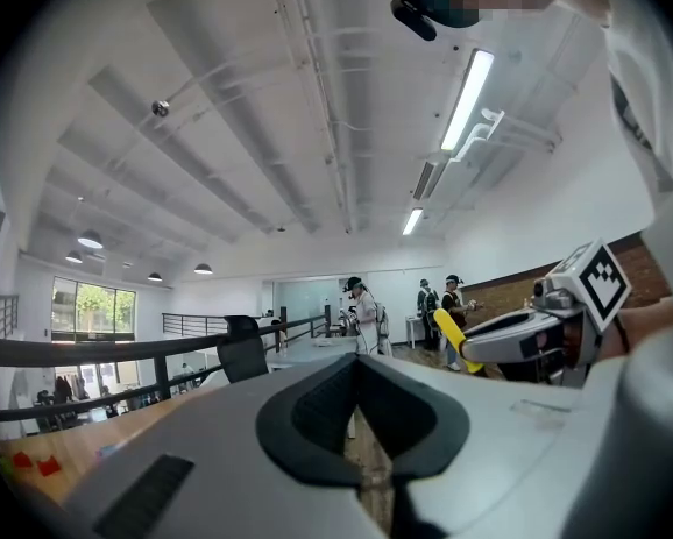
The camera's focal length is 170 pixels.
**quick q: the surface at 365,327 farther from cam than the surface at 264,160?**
nope

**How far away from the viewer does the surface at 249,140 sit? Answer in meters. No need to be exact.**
about 2.2 m

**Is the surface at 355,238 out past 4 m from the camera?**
yep

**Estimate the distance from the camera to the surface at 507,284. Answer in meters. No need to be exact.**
about 2.5 m

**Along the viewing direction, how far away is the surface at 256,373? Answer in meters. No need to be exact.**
about 1.1 m

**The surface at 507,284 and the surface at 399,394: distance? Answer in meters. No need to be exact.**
about 4.0 m

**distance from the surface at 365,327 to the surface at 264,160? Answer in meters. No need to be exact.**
about 3.1 m

